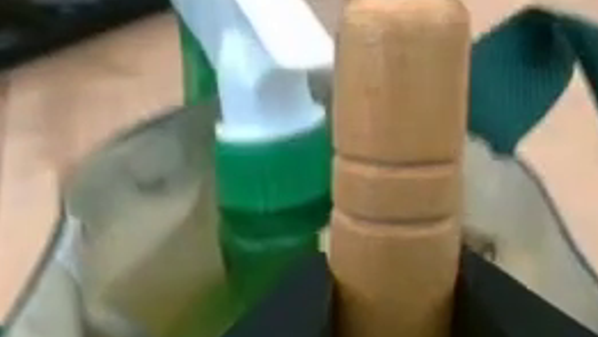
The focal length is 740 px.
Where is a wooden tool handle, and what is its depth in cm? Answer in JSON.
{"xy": [395, 175], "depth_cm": 8.6}
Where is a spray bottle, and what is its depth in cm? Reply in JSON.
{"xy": [250, 83], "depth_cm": 16.1}
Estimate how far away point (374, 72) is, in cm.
8.5
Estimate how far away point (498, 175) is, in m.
0.151
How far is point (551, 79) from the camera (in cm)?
18.3
